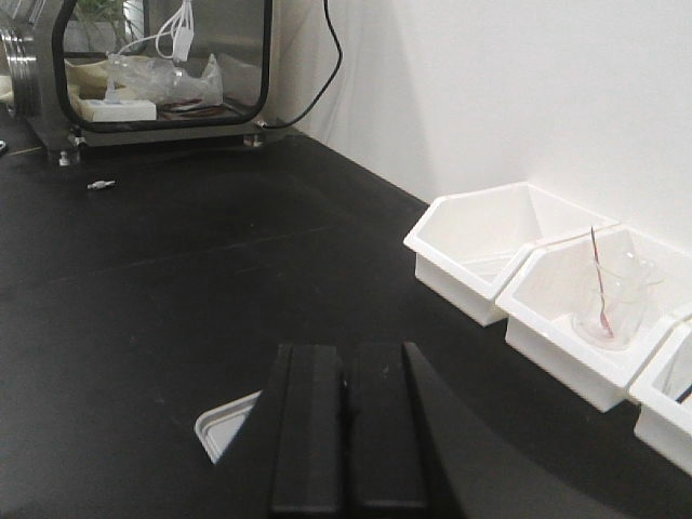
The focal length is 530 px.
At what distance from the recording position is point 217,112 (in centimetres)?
121.7

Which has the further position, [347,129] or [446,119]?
[347,129]

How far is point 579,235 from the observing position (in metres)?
0.665

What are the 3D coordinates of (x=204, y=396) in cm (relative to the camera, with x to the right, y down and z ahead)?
(-13.8, 14.8, 52.5)

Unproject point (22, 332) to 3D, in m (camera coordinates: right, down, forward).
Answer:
(-0.345, 0.094, 0.577)

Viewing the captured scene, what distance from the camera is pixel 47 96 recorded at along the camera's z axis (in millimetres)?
918

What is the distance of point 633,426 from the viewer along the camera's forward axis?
0.553 meters

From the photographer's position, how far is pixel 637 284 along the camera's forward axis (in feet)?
2.155

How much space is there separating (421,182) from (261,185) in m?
0.302

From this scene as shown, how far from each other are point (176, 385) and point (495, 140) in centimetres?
60.9

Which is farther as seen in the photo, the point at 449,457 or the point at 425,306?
the point at 425,306

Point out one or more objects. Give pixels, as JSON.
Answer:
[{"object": "glass-fronted cabinet", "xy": [163, 65]}]

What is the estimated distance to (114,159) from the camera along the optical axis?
41.03 inches

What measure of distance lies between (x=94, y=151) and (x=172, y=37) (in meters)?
0.344

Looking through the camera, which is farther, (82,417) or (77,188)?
(77,188)

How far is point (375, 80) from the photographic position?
1.074 metres

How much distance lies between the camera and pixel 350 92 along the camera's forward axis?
1.145 meters

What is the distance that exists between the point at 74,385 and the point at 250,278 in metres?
0.252
